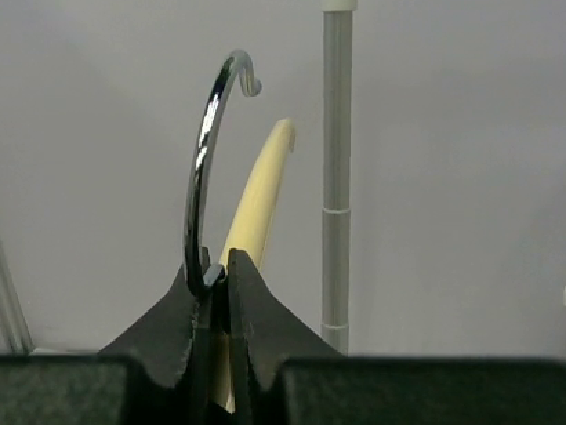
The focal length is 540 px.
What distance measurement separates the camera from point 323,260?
1.449 feet

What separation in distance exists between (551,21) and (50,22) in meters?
0.598

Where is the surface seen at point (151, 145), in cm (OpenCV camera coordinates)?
(-18.0, -9.1, 72.0)

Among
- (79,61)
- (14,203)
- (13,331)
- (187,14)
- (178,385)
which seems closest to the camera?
(178,385)

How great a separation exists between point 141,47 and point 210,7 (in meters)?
0.109

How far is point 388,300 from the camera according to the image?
2.334 ft

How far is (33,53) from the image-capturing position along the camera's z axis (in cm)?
71.5

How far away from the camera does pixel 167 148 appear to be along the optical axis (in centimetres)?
71.4

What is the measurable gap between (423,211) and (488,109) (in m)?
0.135

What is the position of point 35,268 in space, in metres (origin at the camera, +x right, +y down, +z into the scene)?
(-0.412, 0.094, 0.865)

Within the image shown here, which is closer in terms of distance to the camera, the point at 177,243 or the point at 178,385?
the point at 178,385

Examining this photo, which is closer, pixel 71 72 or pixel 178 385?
pixel 178 385

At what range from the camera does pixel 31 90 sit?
73.9 cm

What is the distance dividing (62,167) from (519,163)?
0.604 metres

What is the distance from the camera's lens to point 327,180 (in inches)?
16.34

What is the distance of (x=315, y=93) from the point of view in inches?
25.00

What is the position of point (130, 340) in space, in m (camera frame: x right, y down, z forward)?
(-0.024, 0.020, 0.085)

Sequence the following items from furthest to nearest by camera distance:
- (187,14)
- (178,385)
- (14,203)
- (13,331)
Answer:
(13,331) → (14,203) → (187,14) → (178,385)

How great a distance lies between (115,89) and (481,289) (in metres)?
0.527

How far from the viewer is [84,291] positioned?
852 millimetres

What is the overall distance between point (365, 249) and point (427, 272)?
0.258 ft

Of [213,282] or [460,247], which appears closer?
[213,282]

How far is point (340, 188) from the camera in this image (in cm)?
41.5
